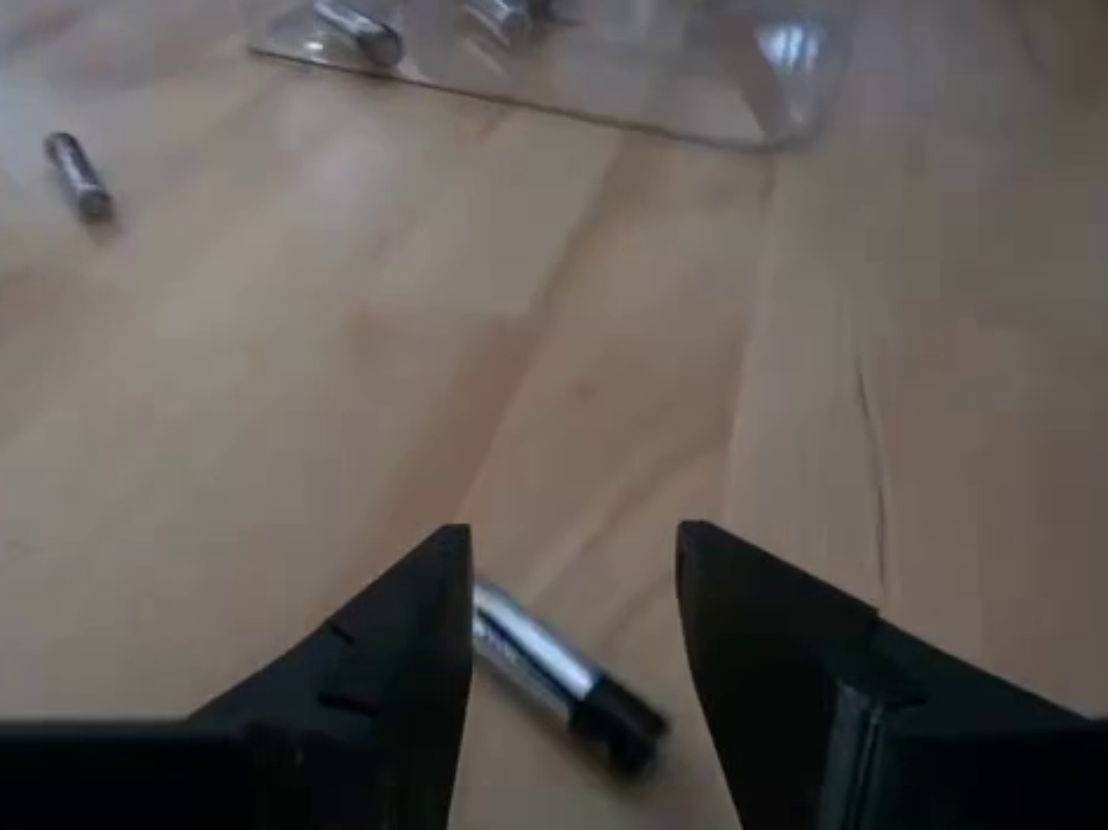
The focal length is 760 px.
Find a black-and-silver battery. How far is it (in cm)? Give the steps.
Position in the image: (566, 686)
Opposite edges: (540, 706), (580, 655)
Size in the image = √((580 − 540)² + (706 − 655)²) = 65 px
True size ≈ 1.0 cm
Distance = focal length × true size / size in the image = 760 × 1.0 / 65 = 11.7 cm
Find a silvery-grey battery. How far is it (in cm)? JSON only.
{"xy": [384, 36], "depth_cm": 28.3}
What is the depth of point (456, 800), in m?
0.11
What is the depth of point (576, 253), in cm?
21.0
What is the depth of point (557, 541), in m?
0.14
